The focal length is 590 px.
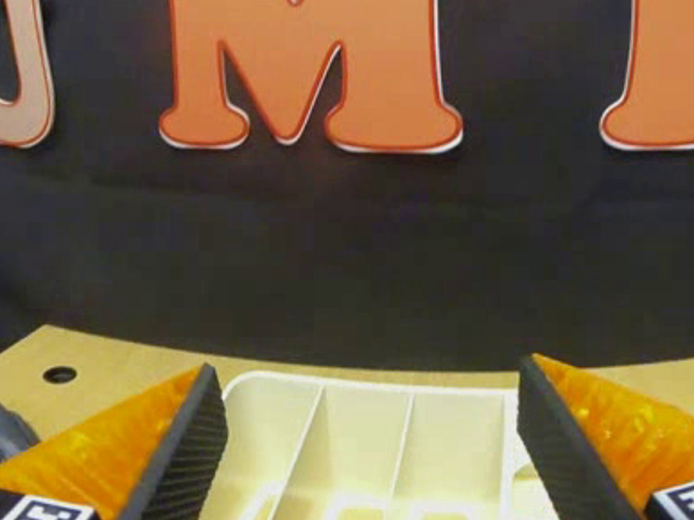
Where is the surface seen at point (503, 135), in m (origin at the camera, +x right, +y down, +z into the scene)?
(0.146, -0.127, 0.507)

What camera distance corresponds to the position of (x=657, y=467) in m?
0.094

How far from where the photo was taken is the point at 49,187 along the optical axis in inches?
26.66

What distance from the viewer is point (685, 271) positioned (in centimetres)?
54.7

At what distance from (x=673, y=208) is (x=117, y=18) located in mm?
624

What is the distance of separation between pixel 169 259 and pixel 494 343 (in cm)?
40.3

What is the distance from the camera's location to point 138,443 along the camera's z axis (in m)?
0.113

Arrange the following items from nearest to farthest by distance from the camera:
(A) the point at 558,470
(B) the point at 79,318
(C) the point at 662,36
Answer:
1. (A) the point at 558,470
2. (C) the point at 662,36
3. (B) the point at 79,318

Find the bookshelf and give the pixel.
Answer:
(361, 519)

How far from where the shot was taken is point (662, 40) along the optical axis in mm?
422

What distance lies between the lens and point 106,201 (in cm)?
66.3

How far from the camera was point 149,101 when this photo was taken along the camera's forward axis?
22.65 inches

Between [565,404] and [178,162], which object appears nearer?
[565,404]

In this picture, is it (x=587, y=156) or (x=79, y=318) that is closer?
(x=587, y=156)

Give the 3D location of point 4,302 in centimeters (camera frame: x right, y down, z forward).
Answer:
(-56.8, 11.1, 84.9)

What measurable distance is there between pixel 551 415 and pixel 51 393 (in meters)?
0.789

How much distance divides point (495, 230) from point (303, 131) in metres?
0.222

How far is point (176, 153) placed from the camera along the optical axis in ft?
1.975
